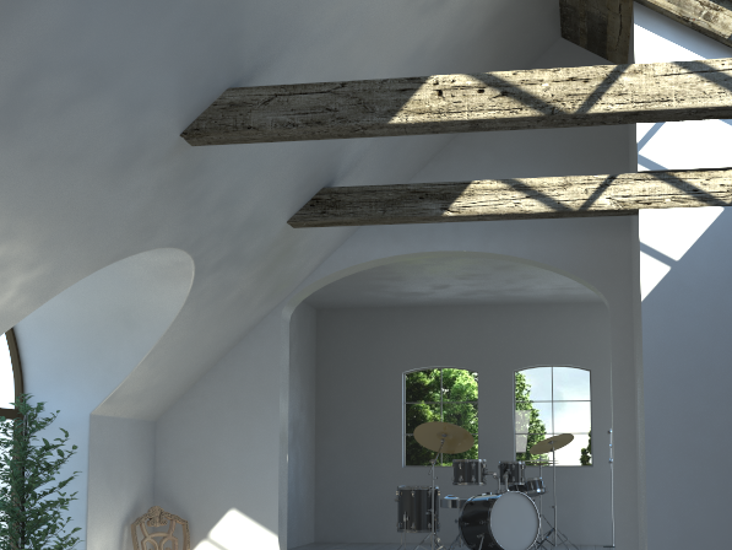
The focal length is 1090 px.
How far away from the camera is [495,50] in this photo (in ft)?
25.6

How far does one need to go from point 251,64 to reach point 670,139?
116 inches

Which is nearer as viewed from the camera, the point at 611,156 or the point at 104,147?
the point at 104,147

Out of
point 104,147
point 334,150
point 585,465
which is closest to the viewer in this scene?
point 104,147

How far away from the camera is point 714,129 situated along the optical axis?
22.9 feet

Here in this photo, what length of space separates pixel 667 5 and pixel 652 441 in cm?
280

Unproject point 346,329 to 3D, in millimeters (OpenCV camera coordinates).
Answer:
(-247, 698, 13863)

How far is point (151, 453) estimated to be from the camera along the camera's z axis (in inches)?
338

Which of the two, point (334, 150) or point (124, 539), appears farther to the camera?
point (124, 539)

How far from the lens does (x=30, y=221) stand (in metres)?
5.18

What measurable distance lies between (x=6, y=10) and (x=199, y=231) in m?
2.67

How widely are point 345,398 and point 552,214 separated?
7000 millimetres

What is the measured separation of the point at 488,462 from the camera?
13217 mm

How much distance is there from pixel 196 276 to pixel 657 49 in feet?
11.0

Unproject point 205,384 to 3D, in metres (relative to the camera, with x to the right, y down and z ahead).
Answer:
(-1.28, 0.88, 8.70)

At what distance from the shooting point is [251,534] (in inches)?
331

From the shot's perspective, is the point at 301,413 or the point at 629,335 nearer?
the point at 629,335

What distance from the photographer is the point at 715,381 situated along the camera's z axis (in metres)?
6.70

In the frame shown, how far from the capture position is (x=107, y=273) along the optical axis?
7089 millimetres

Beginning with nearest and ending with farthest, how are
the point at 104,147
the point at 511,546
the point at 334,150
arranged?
the point at 104,147, the point at 334,150, the point at 511,546

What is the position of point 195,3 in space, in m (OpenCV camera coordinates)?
(-0.73, -1.17, 4.80)

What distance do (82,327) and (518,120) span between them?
366 centimetres

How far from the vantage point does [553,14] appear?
8.08 meters
